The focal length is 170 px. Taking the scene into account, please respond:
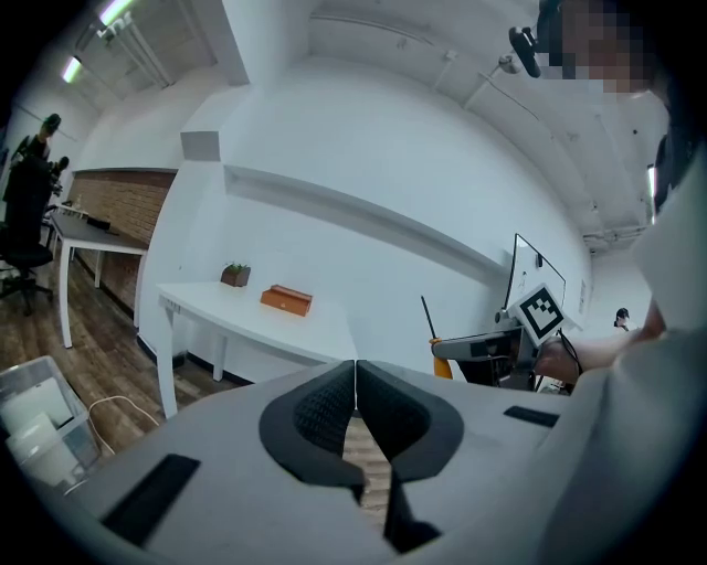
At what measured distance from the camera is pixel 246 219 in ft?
3.441

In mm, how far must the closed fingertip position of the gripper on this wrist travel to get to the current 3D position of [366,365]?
11

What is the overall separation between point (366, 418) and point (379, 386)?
0.036 m

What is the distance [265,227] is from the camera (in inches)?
42.12

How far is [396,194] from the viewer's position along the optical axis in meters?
1.017

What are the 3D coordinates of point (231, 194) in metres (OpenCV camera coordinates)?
(-0.943, -0.667, 1.024)

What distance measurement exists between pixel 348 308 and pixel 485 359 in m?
1.011

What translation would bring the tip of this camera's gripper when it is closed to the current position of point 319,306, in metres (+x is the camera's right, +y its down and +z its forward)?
(-0.248, 0.119, 1.023)

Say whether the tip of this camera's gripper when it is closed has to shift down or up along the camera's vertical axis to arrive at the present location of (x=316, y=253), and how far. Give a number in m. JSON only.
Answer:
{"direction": "up", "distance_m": 0.248}

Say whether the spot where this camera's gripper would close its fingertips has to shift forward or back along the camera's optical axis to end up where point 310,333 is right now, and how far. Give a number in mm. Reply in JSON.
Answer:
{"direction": "forward", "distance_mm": 533}

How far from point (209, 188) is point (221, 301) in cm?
88.2

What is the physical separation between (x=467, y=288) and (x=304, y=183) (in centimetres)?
153.0

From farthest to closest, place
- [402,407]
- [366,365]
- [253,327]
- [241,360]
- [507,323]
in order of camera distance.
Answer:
[241,360]
[253,327]
[507,323]
[366,365]
[402,407]

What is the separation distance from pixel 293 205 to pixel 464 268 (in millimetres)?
1467

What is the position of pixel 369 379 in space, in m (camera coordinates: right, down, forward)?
(0.009, 0.059, 0.092)

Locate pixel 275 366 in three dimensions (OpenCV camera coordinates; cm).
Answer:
(-60.6, 65.9, 113.1)

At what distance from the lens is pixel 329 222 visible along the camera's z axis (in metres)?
1.131

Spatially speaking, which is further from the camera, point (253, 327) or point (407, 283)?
point (407, 283)

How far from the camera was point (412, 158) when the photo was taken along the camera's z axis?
103.2 cm

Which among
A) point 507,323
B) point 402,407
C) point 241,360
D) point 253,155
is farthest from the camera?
point 241,360

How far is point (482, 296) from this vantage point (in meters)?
1.327

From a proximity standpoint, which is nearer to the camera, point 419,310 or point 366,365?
point 366,365

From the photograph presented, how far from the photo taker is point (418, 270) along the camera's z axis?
122.8 centimetres

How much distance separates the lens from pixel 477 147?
1.125m

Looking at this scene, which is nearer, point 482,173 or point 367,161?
point 367,161

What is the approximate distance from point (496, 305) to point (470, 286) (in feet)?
1.450

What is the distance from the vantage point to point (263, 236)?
42.10 inches
